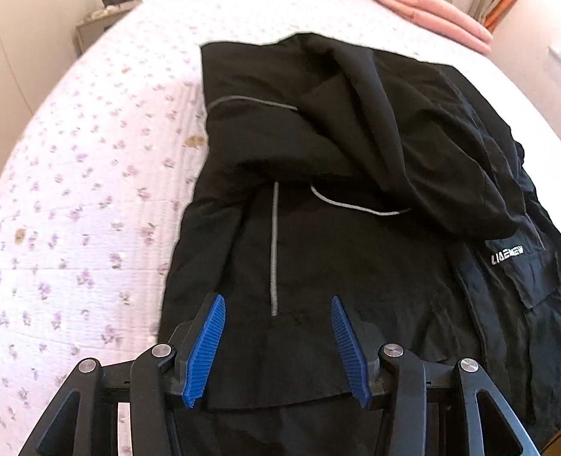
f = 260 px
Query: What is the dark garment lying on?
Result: It is lying on a bed covered with a white sheet with small purple flowers.
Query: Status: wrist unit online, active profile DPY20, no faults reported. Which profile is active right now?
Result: Profile DPY20
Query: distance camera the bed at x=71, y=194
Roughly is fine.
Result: approx. 209 millimetres
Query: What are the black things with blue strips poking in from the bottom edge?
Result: They are the fingers of the gripper.
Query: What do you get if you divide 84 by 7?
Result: Dividing 84 by 7 gives 12.
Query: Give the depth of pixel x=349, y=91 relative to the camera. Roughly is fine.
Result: approx. 213 millimetres
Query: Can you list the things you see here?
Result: I see a dark garment, a bed with a flowered sheet, some folded pink fabric at the far edge, and the gripper's black and blue fingers.
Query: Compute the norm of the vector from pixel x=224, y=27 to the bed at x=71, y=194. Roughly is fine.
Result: approx. 469 millimetres
